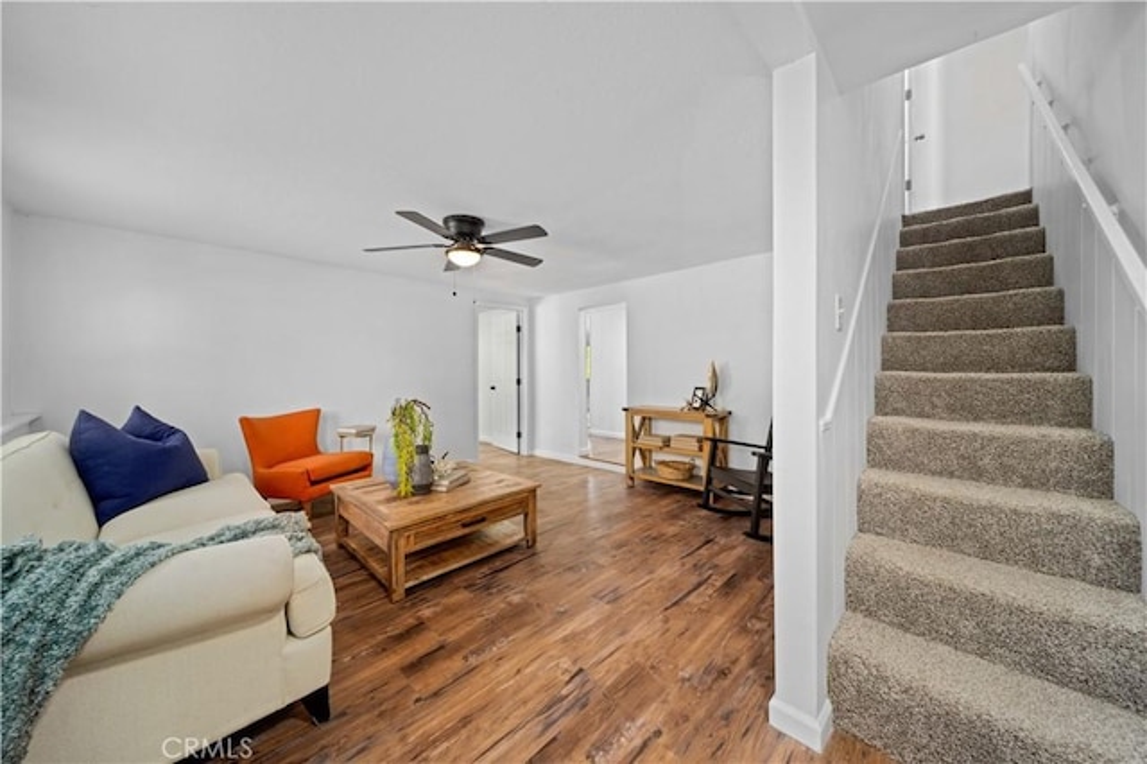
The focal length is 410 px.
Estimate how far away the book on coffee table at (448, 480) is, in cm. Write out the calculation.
Edge pixels: (432, 486), (469, 476)
Actual span ≈ 24.2 cm
Span in pixels = sqrt((469 - 432)^2 + (486 - 476)^2) = 38 px
Depth = focal length * actual span / span in pixels = 410 * 24.2 / 38 = 261.1 cm
